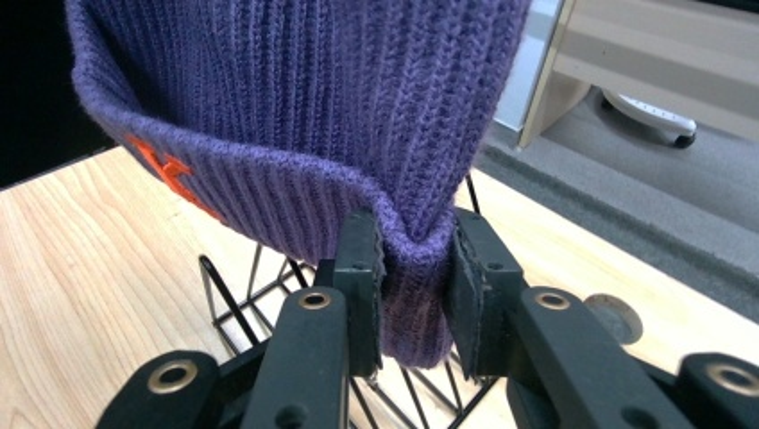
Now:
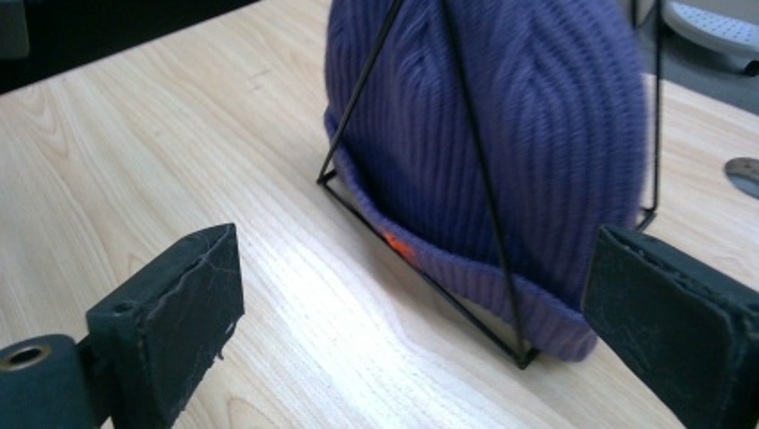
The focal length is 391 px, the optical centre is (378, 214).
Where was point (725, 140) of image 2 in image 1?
[591, 275]
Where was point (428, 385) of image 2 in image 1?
out of view
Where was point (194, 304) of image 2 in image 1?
on the gripper
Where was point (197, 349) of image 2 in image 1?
on the gripper
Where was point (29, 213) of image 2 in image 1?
out of view
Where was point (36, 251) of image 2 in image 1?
out of view
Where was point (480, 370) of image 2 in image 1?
out of view
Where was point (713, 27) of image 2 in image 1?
[644, 105]
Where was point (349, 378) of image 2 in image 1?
out of view
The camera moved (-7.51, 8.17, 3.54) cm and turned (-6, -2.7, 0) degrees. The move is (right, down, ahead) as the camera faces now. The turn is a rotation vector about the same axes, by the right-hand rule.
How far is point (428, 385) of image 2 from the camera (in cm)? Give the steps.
Match in image 1: out of view, so can't triangulate
Depth ≈ 21.0 cm
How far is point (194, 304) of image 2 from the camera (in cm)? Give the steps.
Match in image 1: it moves with the camera, so can't triangulate
Depth ≈ 7.1 cm
